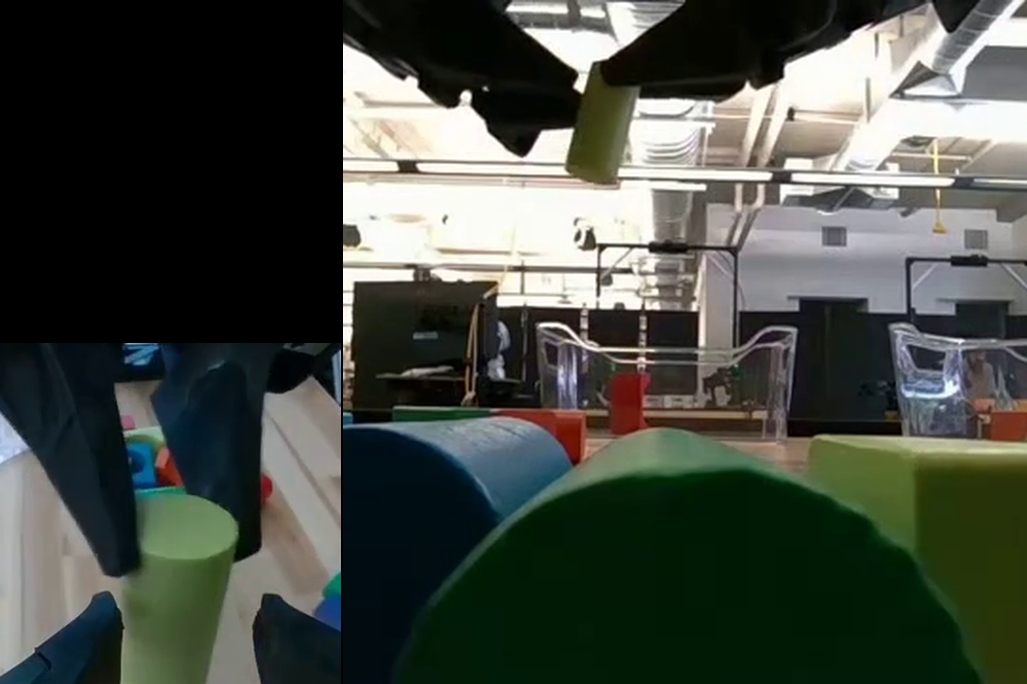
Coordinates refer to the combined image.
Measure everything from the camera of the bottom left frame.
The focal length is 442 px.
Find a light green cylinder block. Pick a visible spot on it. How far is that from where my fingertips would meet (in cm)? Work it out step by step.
Where the fingertips would meet: at (186, 618), depth ≈ 11.0 cm
Light green cylinder block: at (175, 605), depth ≈ 10.4 cm
Ahead = object depth - fingertip depth = 10.4 - 11.0 = -0.6 cm
Right of the fingertips ≈ -0.3 cm
Down from the fingertips ≈ -0.4 cm
Straight-line distance = sqrt(ahead^2 + right^2 + down^2) = sqrt((-0.6)^2 + (-0.3)^2 + (-0.4)^2) = 0.8 cm
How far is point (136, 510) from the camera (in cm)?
10.7
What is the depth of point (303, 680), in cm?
7.8
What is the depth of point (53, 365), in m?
0.104
